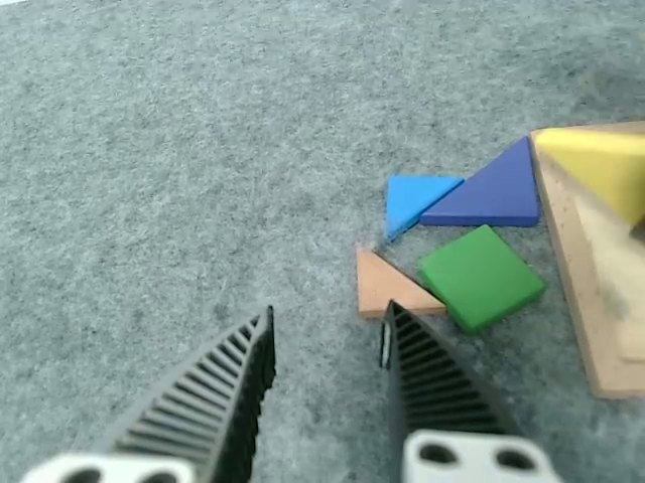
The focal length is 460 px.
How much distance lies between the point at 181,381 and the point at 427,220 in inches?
5.09

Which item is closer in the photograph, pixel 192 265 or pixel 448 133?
pixel 192 265

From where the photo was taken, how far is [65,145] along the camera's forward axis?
23.5 cm

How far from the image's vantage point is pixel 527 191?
0.193 meters

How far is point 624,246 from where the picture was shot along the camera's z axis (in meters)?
0.176

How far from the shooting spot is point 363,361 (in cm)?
16.6

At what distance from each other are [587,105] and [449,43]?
0.248 ft

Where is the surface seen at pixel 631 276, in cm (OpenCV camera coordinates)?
(11.9, 1.5, 17.1)

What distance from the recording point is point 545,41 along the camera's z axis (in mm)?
241

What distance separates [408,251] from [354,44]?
5.17 inches

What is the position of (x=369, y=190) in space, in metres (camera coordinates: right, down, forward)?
(0.026, -0.020, 0.204)

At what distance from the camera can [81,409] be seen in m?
0.165

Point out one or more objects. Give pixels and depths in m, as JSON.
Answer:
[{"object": "tan triangle", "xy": [388, 287], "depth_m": 0.177}]

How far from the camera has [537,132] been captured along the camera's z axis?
21.1 centimetres

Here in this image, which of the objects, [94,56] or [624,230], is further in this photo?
[94,56]

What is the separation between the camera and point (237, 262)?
0.189 metres
